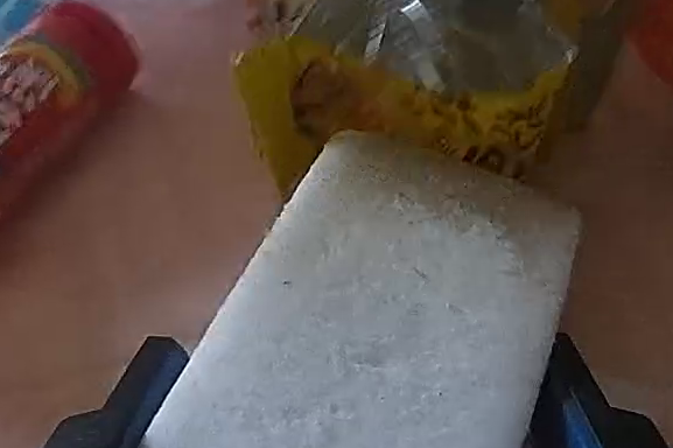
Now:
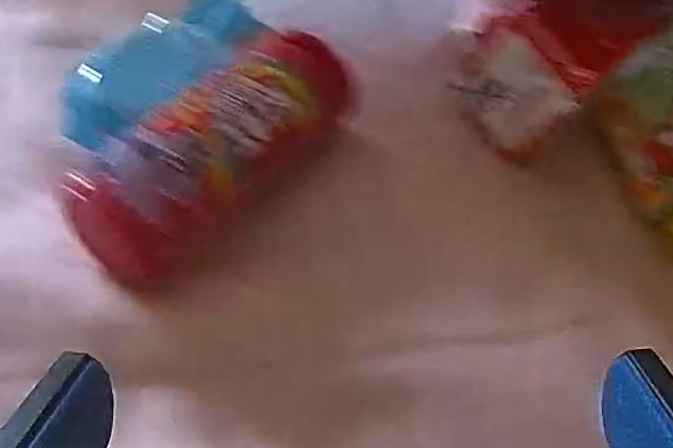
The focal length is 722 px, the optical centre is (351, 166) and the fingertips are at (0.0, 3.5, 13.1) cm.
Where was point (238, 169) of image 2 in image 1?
out of view
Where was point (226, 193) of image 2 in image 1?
out of view
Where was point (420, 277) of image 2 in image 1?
[200, 245]
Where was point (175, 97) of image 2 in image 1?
out of view
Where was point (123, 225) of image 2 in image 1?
out of view
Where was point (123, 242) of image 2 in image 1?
out of view
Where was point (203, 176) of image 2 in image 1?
out of view
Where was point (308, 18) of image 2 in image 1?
out of view
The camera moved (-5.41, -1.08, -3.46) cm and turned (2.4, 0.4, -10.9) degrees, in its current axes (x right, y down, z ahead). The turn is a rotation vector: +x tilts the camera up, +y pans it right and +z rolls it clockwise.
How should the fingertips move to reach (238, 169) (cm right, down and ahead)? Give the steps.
Same point in image 1: out of view, so can't triangulate
Depth by eye ~ 18.6 cm
Right of the camera = (x - centre x) * depth / focal length = (238 - 351) * 18.6 / 722 = -2.9 cm
Down from the camera = (y - centre y) * depth / focal length = (169 - 166) * 18.6 / 722 = 0.1 cm
From the fingertips = (right, down, depth) - fingertips = (-2.9, 0.1, 18.6) - (0.0, 3.5, 13.1) = (-2.9, -3.4, 5.5) cm
Between the fingers? no
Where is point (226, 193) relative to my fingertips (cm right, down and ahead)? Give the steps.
Same point in image 1: out of view, so can't triangulate
Depth by eye ~ 18.3 cm
Right of the camera = (x - centre x) * depth / focal length = (226 - 351) * 18.3 / 722 = -3.2 cm
Down from the camera = (y - centre y) * depth / focal length = (193 - 166) * 18.3 / 722 = 0.7 cm
From the fingertips = (right, down, depth) - fingertips = (-3.2, 0.7, 18.3) - (0.0, 3.5, 13.1) = (-3.2, -2.8, 5.2) cm
Between the fingers? no
